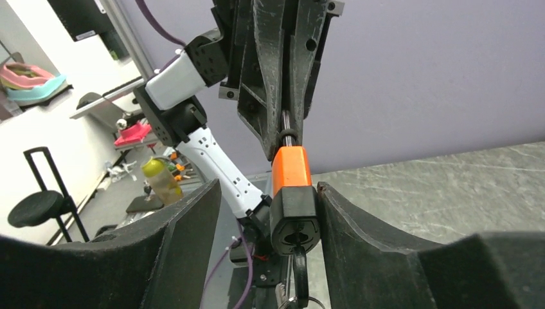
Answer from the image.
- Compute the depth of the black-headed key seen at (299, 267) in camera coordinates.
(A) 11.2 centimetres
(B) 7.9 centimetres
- A
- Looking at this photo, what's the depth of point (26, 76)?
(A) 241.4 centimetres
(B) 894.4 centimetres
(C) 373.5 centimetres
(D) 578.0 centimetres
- A
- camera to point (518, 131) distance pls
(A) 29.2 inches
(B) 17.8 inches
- A
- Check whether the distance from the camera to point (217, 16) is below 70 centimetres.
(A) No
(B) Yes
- B
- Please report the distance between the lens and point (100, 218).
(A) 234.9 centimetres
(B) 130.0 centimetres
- A
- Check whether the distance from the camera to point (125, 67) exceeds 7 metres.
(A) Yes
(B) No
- B
